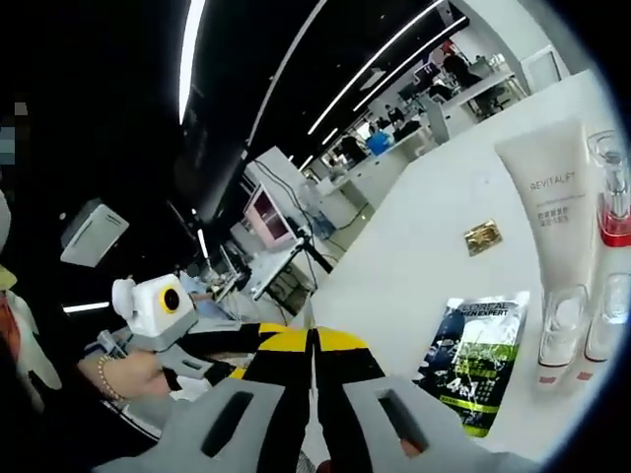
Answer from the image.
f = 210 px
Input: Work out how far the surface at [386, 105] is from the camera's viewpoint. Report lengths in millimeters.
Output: 4329 millimeters
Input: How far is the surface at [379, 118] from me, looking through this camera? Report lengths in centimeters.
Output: 471.7 centimeters
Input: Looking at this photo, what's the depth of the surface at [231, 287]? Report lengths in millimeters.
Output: 1416 millimeters
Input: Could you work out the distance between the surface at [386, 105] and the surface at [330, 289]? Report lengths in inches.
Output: 215.1 inches
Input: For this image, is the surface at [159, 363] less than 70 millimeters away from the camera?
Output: No
